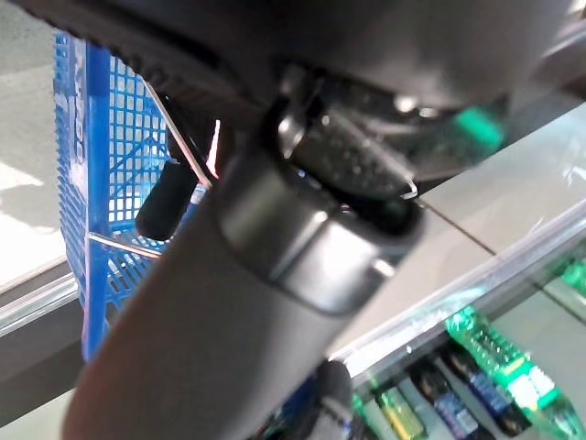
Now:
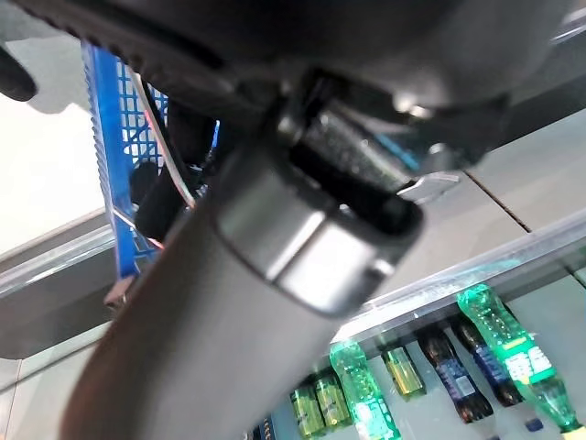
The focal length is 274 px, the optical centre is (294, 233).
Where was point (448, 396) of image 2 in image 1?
[451, 435]
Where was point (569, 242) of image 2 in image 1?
[540, 256]
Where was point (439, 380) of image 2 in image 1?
[440, 419]
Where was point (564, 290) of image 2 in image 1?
[537, 306]
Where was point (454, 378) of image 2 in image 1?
[454, 414]
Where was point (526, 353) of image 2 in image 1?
[528, 374]
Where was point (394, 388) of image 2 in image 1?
[393, 436]
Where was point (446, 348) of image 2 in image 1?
[440, 382]
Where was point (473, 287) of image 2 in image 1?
[461, 311]
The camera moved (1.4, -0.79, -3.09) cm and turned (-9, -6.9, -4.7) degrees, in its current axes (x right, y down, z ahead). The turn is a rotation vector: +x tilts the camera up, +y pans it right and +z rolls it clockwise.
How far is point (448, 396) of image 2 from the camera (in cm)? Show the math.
Same point in image 1: (451, 435)
Lens distortion: small
With the camera's turn undone = (451, 435) rotated by (9, 6.9, 4.7) degrees = (464, 399)
Shift in x = 464 - 448 = 16 px
Pixels from centre = 464 - 294 = 170 px
Depth = (focal length * move right - pixels from centre * move ahead) / shift = (274 * 1.4 - 170 * (-3.09)) / 16 = (383.6 - (-525.3)) / 16 = 908.9 / 16 = 56.8 cm
